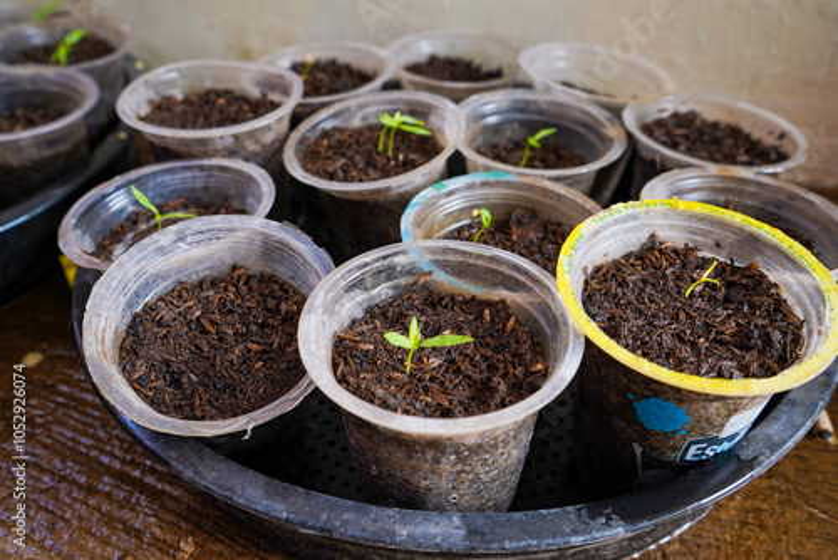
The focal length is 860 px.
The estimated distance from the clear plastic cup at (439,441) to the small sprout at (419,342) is 32 millimetres.
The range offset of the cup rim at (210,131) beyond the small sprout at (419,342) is 86 millimetres.
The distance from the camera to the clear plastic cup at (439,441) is 214 millimetres.
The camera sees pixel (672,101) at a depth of 359 millimetres.
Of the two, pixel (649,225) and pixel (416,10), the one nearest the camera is pixel (649,225).
